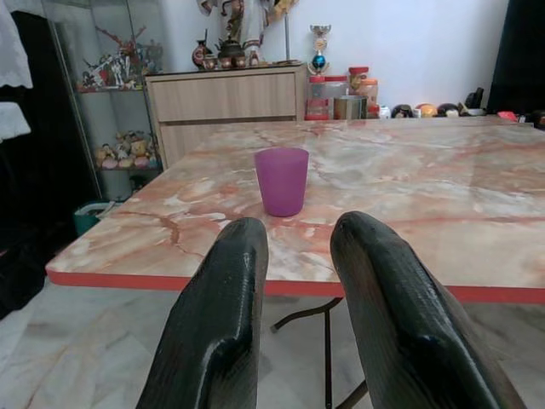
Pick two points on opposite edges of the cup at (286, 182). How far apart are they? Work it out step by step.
Real span ≈ 5.8 cm
Edges: (259, 182), (306, 182)
Span in pixels = 306 - 259 = 47 px
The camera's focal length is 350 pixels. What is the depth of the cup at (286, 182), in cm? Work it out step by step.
Distance = focal length × real span / span in pixels = 350 × 5.8 / 47 = 43.2 cm
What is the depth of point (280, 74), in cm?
111.4
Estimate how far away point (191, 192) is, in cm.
53.9
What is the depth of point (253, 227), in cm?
9.2
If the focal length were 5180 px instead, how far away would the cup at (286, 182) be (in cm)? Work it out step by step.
Distance = focal length × real span / span in pixels = 5180 × 5.8 / 47 = 639.2 cm
